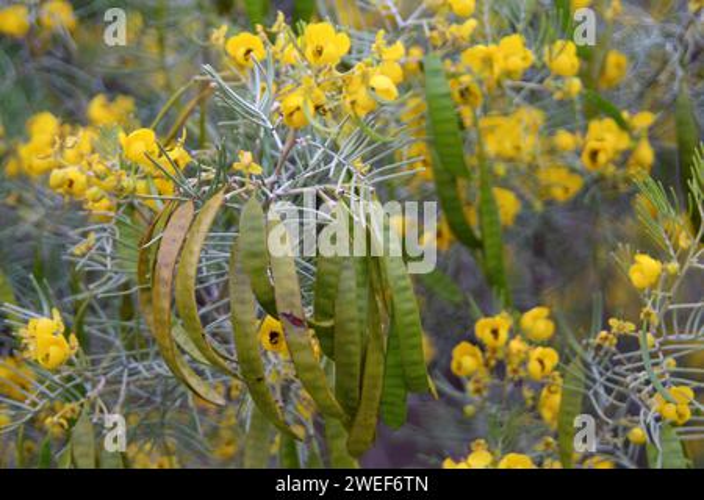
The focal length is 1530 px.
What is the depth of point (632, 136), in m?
0.723
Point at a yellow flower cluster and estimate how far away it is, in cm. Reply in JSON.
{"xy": [321, 72], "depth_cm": 52.8}
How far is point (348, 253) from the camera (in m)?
0.504
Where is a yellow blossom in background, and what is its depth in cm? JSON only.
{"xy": [47, 341], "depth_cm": 58.0}
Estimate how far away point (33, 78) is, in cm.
77.2
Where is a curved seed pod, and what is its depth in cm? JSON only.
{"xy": [165, 302], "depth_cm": 49.7}
